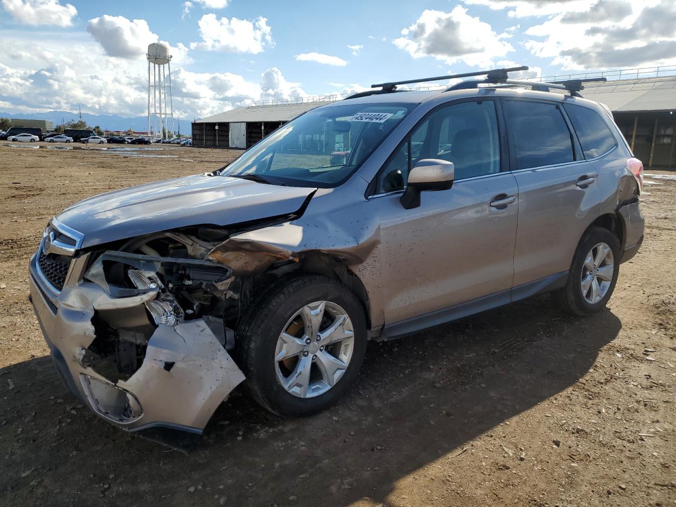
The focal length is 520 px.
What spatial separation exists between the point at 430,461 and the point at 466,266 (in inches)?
55.9

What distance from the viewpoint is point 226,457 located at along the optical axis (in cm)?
277

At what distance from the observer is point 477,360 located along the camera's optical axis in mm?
3941

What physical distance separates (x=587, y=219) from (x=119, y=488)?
4018mm

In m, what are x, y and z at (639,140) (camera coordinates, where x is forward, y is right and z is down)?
(29.98, 17.54, -6.56)

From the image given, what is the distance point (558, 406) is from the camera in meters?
3.31

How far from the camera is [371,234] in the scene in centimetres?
314

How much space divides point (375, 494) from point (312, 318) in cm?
98

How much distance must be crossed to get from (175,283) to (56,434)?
1200 millimetres

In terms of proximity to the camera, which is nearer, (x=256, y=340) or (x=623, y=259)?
(x=256, y=340)

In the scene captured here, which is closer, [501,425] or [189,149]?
[501,425]

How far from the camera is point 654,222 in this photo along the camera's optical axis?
9.77 m

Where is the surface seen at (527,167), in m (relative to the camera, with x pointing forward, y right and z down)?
(4.04, 1.48, -0.68)

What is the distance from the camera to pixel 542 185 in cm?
403

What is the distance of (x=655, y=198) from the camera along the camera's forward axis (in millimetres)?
13594

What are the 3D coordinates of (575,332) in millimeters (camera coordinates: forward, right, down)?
(4504, 2075, 690)

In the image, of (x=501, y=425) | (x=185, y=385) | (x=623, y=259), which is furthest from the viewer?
(x=623, y=259)

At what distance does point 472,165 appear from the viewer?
375 cm

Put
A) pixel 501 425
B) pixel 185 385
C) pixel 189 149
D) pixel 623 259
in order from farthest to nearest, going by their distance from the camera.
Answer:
pixel 189 149 → pixel 623 259 → pixel 501 425 → pixel 185 385

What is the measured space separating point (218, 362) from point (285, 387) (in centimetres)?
51

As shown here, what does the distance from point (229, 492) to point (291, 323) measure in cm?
93

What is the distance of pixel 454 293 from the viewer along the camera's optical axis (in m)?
3.66

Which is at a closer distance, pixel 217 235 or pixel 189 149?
pixel 217 235
